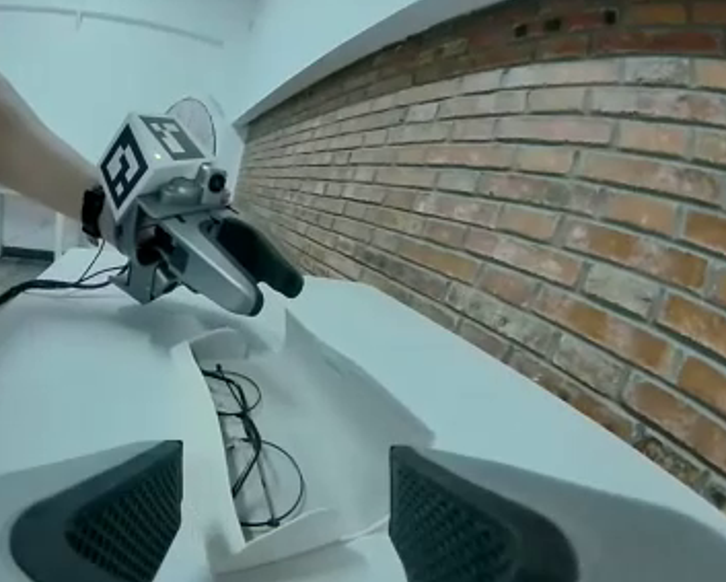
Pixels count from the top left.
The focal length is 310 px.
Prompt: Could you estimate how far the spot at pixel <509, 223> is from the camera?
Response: 57.7 cm

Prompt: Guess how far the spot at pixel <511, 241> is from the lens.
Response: 57.1 cm

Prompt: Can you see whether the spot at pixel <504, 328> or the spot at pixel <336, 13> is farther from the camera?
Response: The spot at pixel <336, 13>

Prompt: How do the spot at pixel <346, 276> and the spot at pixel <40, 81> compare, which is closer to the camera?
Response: The spot at pixel <346, 276>

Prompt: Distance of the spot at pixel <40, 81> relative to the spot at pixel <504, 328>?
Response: 310.3 cm

